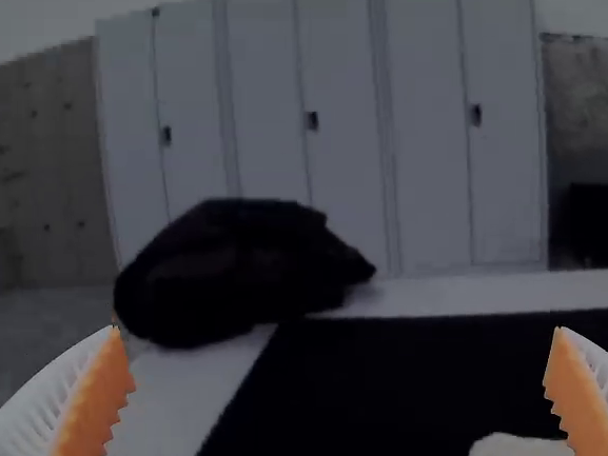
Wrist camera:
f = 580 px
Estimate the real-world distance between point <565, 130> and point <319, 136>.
5.7 feet
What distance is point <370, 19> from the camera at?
10.9 feet
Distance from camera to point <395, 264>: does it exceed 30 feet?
No
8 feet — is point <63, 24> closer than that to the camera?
No
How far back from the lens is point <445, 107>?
11.0 feet
